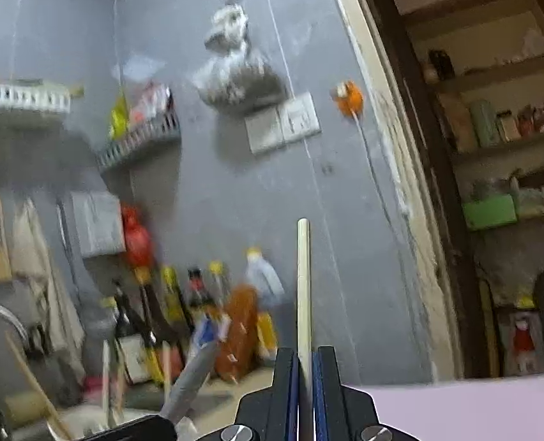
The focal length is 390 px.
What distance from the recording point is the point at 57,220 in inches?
35.87

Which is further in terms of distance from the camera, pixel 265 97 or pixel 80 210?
pixel 80 210

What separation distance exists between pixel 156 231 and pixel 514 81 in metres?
1.85

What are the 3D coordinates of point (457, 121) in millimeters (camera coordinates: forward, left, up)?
(1806, -933, 526)

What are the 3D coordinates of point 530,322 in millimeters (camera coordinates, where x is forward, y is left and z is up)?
(1349, -1082, -411)

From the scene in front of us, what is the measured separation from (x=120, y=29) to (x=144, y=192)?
61.6 cm

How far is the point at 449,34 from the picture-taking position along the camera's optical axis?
1847 mm

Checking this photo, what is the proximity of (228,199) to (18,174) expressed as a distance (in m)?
0.55

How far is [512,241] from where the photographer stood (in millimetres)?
1678

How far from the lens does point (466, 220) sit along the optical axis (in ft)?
5.44

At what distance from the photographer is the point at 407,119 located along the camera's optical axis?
0.75 meters

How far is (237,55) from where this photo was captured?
2.683 feet

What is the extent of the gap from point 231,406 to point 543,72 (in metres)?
2.08

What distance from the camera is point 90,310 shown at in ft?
3.03

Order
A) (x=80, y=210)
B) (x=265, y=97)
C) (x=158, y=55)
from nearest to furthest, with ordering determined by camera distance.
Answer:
(x=265, y=97), (x=80, y=210), (x=158, y=55)

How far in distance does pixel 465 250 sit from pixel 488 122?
754mm

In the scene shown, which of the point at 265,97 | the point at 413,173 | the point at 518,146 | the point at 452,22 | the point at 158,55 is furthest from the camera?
the point at 452,22

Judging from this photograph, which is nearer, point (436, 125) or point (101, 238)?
point (101, 238)

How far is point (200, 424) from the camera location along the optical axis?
0.54m

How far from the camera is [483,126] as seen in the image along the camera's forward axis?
5.698 ft

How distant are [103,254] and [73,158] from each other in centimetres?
28.3

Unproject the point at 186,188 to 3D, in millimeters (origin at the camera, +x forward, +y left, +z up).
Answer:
(1014, 223, 85)
